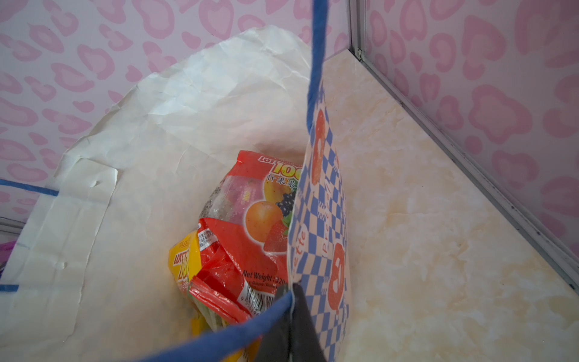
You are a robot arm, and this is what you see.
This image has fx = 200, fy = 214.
At what distance from the camera does the surface at (102, 156) appear?
The distance between the lens and the surface at (102, 156) is 0.19 metres.
Estimate how far from the lens the surface at (362, 61) is.
Along the camera's viewing axis, the surface at (362, 61) is 0.56 metres out.
The surface at (456, 115) is less than 0.2 metres from camera, true? (yes/no)
No
Which is further into the scene, the surface at (257, 281) or the surface at (349, 67)?
Of the surface at (257, 281) and the surface at (349, 67), the one with the larger depth is the surface at (349, 67).
need distance the surface at (362, 61) to the surface at (102, 156)
distance from the surface at (362, 61) to the surface at (102, 156) is roughly 0.61 metres
What's the z-distance of the surface at (516, 36) from the camera?
The depth of the surface at (516, 36) is 0.24 metres.
How far is it from the surface at (128, 38) over to the surface at (456, 115)?
The surface at (128, 38) and the surface at (456, 115) are 0.66 metres apart.
